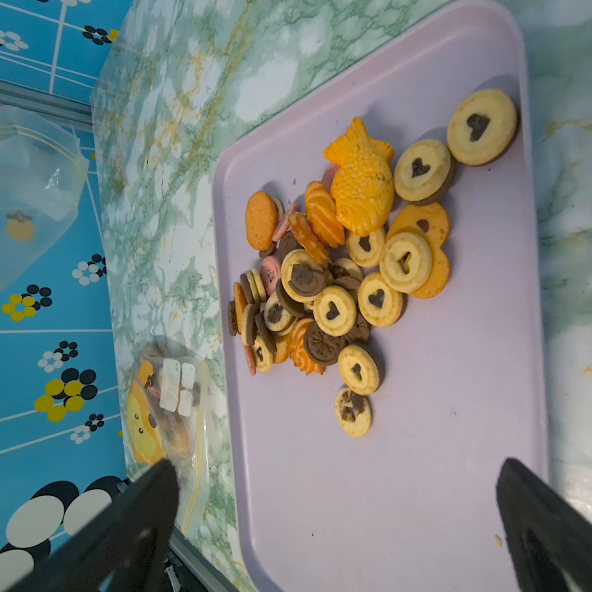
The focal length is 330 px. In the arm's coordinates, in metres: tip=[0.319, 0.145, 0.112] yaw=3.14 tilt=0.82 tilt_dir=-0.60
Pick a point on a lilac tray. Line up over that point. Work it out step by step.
Lilac tray: pixel (374, 512)
Going straight down, the gripper lands at: (461, 389)
Gap right in the image ≈ -0.056 m
Gap up in the image ≈ -0.088 m
Image right, in the arm's axes = (cos(yaw), sin(yaw)) = (cos(3.14), sin(3.14)) = (-1.000, 0.002)
Image up, in the arm's axes = (-sin(yaw), cos(yaw)) = (-0.002, -1.000)
Move = gap right × image right + gap up × image up = -0.056 × (-1.000, 0.002) + (-0.088) × (-0.002, -1.000) = (0.056, 0.088) m
Goal = tip + move = (0.319, 0.145) + (0.056, 0.088) = (0.375, 0.233) m
Distance to move = √(0.056² + 0.088²) = 0.104 m
Lined up before moving (within 0.02 m)? 0.104 ≥ 0.02, so no
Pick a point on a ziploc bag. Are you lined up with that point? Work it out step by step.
Ziploc bag: pixel (166, 416)
Going straight down, the gripper lands at: (461, 389)
Gap right in the image ≈ -0.342 m
Gap up in the image ≈ -0.102 m
Image right, in the arm's axes = (cos(yaw), sin(yaw)) = (cos(3.14), sin(3.14)) = (-1.000, 0.002)
Image up, in the arm's axes = (-sin(yaw), cos(yaw)) = (-0.002, -1.000)
Move = gap right × image right + gap up × image up = -0.342 × (-1.000, 0.002) + (-0.102) × (-0.002, -1.000) = (0.342, 0.101) m
Goal = tip + move = (0.319, 0.145) + (0.342, 0.101) = (0.661, 0.246) m
Distance to move = √(0.342² + 0.101²) = 0.357 m
Lined up (within 0.02 m)? 0.357 ≥ 0.02, so no
